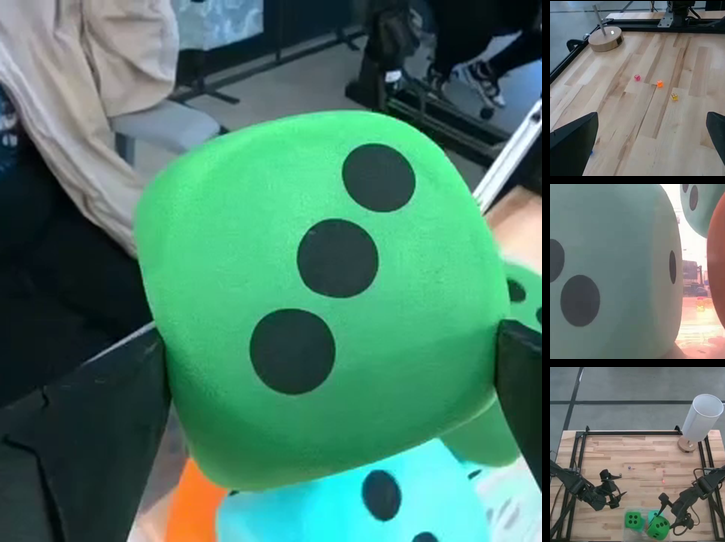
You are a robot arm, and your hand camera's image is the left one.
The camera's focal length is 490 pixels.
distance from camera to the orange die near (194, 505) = 10.0 in.
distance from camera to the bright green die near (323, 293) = 4.0 in.
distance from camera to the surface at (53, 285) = 28.3 in.
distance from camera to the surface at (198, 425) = 3.9 in.
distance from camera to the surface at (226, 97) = 94.6 in.
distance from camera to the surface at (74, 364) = 26.2 in.
